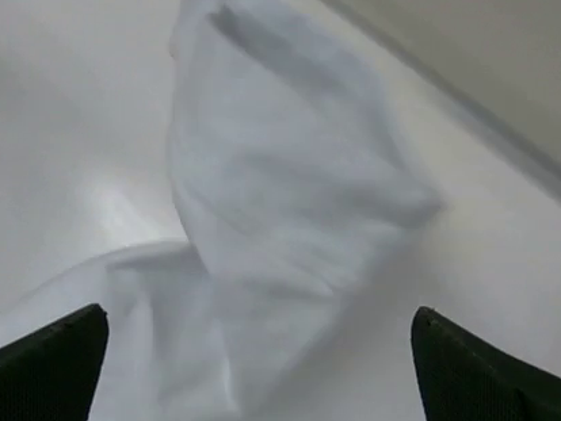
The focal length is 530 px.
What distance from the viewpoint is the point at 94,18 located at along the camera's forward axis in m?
0.584

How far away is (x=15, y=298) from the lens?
0.502 metres

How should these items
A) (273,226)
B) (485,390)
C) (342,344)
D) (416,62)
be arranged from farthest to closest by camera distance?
(416,62) → (342,344) → (273,226) → (485,390)

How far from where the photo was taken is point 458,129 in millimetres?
543

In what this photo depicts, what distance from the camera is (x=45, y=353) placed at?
108mm

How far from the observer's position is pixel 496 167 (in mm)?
531

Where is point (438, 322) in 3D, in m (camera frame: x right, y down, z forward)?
(0.038, 0.027, 0.126)

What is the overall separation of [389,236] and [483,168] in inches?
10.06

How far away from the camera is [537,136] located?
1.658 feet

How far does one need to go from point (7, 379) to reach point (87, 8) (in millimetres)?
577

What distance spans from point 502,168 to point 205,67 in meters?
0.332

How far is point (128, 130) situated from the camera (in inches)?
21.54

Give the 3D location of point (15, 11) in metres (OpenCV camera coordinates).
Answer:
(-0.288, -0.216, 0.589)

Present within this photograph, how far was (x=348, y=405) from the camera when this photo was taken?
1.544 ft

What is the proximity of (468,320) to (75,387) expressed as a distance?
434mm

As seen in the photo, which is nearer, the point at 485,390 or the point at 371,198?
the point at 485,390

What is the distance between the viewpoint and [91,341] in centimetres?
13.5

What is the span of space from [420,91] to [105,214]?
1.122ft

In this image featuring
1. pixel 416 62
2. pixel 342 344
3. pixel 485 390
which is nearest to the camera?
pixel 485 390

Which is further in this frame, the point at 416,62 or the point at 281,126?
the point at 416,62

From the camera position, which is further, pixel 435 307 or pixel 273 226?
pixel 435 307

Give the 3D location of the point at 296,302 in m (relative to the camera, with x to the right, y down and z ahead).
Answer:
(0.009, 0.056, 0.320)

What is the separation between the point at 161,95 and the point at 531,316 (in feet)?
1.391
